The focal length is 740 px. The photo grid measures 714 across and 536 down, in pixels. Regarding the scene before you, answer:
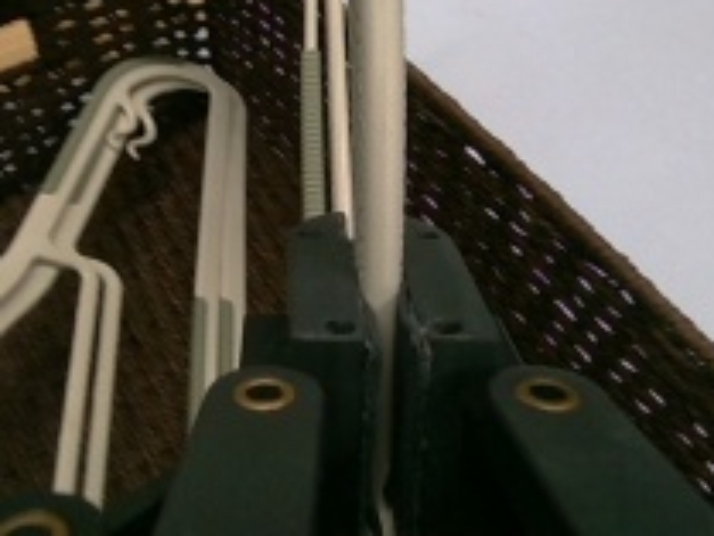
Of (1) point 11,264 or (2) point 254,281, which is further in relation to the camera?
(2) point 254,281

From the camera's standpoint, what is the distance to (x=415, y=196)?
0.973ft

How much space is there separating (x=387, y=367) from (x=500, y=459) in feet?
0.07

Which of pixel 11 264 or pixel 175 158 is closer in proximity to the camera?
pixel 11 264

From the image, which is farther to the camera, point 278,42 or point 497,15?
point 497,15

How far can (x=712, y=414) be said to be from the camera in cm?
21.7

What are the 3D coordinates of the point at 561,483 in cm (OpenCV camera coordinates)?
(1.7, 1.8, 6.3)

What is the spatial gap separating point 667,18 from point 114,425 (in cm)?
40.9

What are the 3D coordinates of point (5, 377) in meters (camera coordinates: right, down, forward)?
(-0.148, 0.046, 0.299)

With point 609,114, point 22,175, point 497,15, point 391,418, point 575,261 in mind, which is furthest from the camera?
point 497,15

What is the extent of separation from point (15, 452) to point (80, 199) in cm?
10.4

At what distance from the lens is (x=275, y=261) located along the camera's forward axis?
1.129 feet

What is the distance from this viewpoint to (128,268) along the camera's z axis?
33.3 centimetres

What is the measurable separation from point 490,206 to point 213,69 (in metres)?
0.20

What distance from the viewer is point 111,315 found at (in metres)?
0.30

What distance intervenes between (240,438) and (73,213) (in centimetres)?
24.9

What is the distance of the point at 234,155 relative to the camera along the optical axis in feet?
1.20

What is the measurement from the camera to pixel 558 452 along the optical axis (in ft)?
0.22

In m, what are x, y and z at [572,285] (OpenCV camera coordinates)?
(0.067, 0.005, 0.242)

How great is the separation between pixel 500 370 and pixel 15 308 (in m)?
0.22

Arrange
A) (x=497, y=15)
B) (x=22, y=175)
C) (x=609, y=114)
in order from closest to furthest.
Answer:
(x=22, y=175) → (x=609, y=114) → (x=497, y=15)

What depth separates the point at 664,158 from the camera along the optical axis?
0.41m

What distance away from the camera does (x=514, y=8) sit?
469 millimetres
